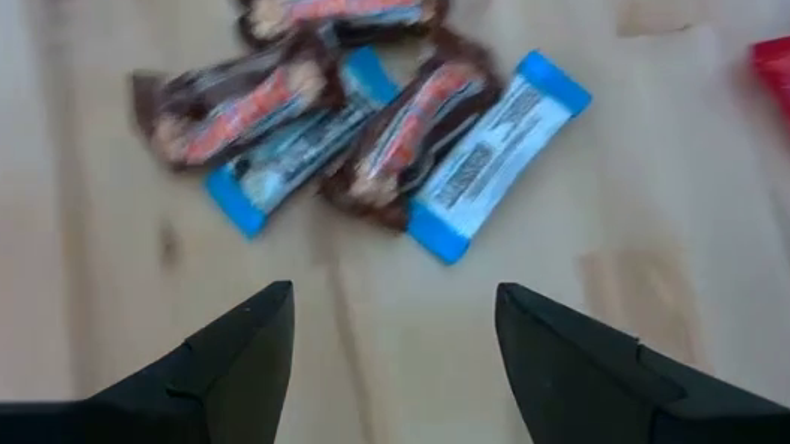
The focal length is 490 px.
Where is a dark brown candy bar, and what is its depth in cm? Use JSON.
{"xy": [416, 129], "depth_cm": 19.7}
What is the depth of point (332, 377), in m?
0.200
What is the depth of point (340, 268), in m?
0.207
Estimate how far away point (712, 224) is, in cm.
20.4
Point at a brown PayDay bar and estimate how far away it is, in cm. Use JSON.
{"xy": [383, 3], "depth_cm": 20.8}
